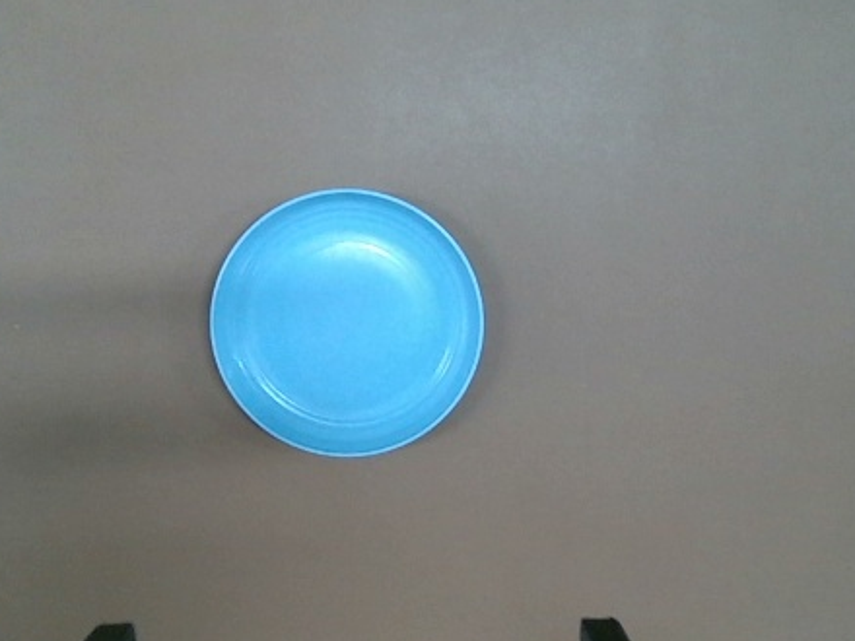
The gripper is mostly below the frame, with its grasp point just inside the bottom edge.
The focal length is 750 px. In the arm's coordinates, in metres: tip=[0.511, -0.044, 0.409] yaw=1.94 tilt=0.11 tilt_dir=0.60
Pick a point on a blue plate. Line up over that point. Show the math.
Blue plate: pixel (348, 323)
Going straight down, the gripper lands at: (376, 315)
Gap right in the image ≈ -0.021 m
Gap up in the image ≈ -0.006 m
Image right, in the arm's axes = (cos(yaw), sin(yaw)) = (cos(1.94), sin(1.94)) = (-0.361, 0.933)
Image up, in the arm's axes = (-sin(yaw), cos(yaw)) = (-0.933, -0.361)
Move = gap right · image right + gap up · image up = -0.021 · (-0.361, 0.933) + (-0.006) · (-0.933, -0.361) = (0.013, -0.017) m
New position = tip + move = (0.511, -0.044) + (0.013, -0.017) = (0.524, -0.061) m
Length of the move = √(0.013² + (-0.017)²) = 0.021 m
Already lined up (within 0.02 m)? 0.021 ≥ 0.02, so no
